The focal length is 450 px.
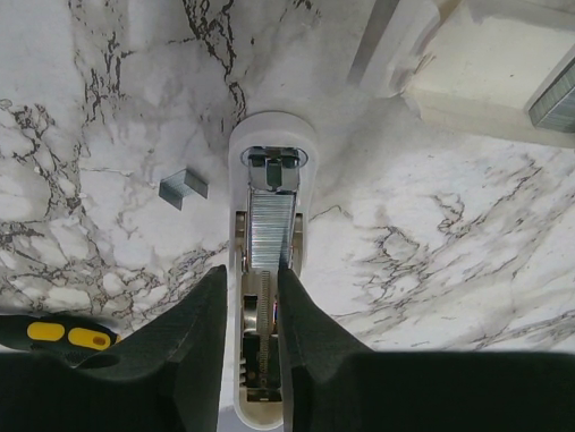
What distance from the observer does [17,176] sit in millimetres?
149

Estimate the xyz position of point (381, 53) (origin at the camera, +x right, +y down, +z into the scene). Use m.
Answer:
(0.022, -0.039, 0.106)

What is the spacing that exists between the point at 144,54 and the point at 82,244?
0.346ft

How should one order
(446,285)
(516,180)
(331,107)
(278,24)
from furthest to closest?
(446,285) > (516,180) > (331,107) > (278,24)

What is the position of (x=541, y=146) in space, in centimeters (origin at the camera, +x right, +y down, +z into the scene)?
(8.1, -2.2, 14.4)

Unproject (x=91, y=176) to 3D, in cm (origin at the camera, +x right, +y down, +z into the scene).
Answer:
(-6.7, -1.4, 15.0)

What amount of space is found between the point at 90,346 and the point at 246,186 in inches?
6.51

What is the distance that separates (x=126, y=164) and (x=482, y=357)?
134 mm

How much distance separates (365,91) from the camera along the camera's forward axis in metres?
0.117

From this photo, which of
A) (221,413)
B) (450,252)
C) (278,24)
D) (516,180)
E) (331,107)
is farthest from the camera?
(221,413)

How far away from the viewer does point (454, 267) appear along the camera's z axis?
212 mm

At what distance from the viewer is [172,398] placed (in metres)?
0.070

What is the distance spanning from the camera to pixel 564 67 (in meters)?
0.117

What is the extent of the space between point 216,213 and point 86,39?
79 millimetres

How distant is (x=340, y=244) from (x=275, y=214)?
0.198 ft

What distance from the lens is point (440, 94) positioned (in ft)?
0.402

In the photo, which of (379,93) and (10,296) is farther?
(10,296)

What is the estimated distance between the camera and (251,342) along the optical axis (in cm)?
15.4

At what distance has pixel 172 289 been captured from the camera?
8.89 inches

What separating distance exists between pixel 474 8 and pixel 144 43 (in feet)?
0.250

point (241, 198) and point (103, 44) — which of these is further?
point (241, 198)

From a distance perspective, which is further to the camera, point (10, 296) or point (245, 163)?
point (10, 296)

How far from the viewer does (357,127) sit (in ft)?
0.443
